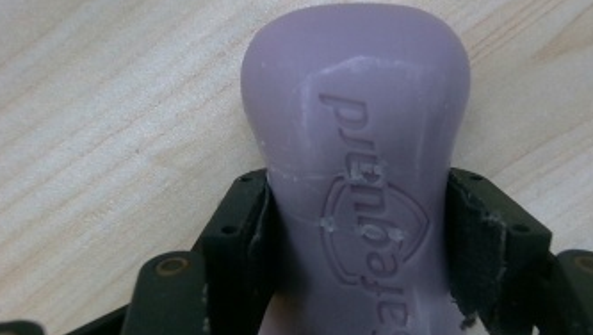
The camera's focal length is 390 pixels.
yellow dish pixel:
Can't see any yellow dish.
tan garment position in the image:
Not in this picture.
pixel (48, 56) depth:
109 millimetres.
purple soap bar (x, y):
(358, 89)
